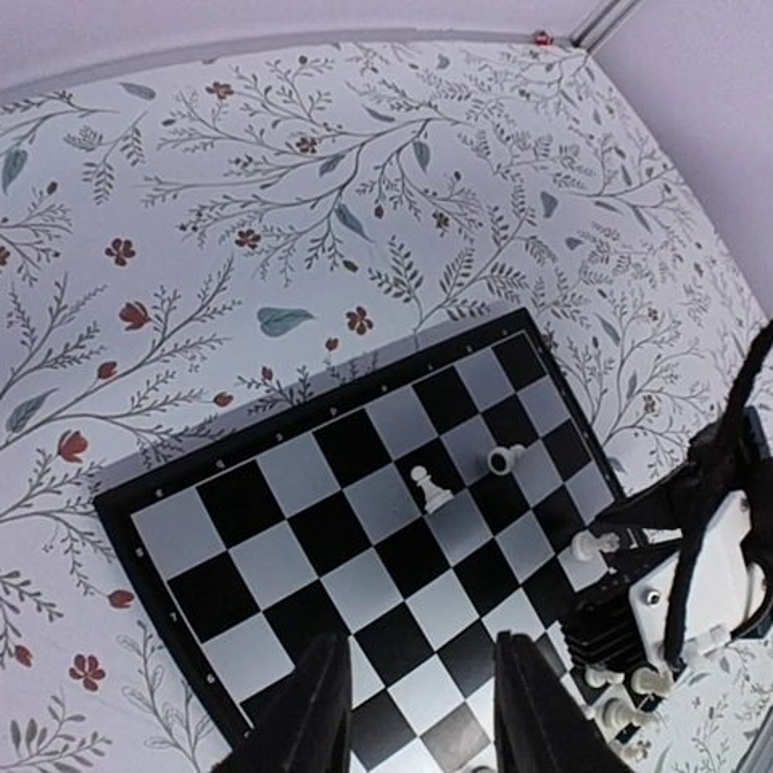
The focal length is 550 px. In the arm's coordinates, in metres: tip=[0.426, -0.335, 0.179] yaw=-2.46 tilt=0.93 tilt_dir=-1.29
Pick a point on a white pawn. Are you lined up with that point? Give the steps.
White pawn: pixel (435, 495)
Where the gripper would land if lowered straight down: (262, 615)
Gap right in the image: about 0.082 m
Gap up in the image: about 0.063 m
Image right, in the arm's axes = (cos(yaw), sin(yaw)) = (cos(-2.46), sin(-2.46)) = (-0.777, -0.630)
Image up, in the arm's axes = (-sin(yaw), cos(yaw)) = (0.630, -0.777)
Move = gap right * image right + gap up * image up = 0.082 * (-0.777, -0.630) + 0.063 * (0.630, -0.777) = (-0.024, -0.101) m
New position = tip + move = (0.426, -0.335) + (-0.024, -0.101) = (0.402, -0.436) m
Distance to move = sqrt((-0.024)^2 + (-0.101)^2) = 0.104 m
Lined up (within 0.02 m)? 0.104 >= 0.02, so no
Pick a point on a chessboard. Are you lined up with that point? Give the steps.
Chessboard: pixel (289, 532)
Where the gripper would land if lowered straight down: (262, 615)
Gap right in the image: about 0.011 m
Gap up in the image: about 0.040 m
Image right, in the arm's axes = (cos(yaw), sin(yaw)) = (cos(-2.46), sin(-2.46)) = (-0.777, -0.630)
Image up, in the arm's axes = (-sin(yaw), cos(yaw)) = (0.630, -0.777)
Move = gap right * image right + gap up * image up = 0.011 * (-0.777, -0.630) + 0.040 * (0.630, -0.777) = (0.017, -0.038) m
New position = tip + move = (0.426, -0.335) + (0.017, -0.038) = (0.443, -0.373) m
Distance to move = sqrt(0.017^2 + (-0.038)^2) = 0.042 m
Lined up (within 0.02 m)? 0.042 >= 0.02, so no
